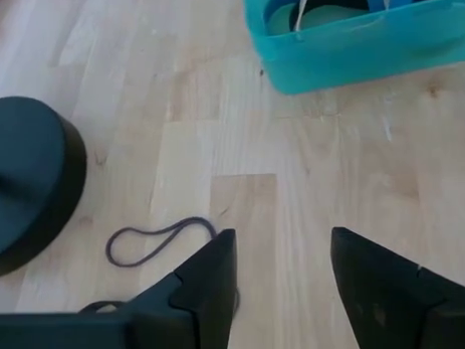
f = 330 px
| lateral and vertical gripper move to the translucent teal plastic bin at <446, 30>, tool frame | 11.8 centimetres to the right, 7.6 centimetres up |
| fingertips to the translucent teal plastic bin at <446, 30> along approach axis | 13.8 centimetres |
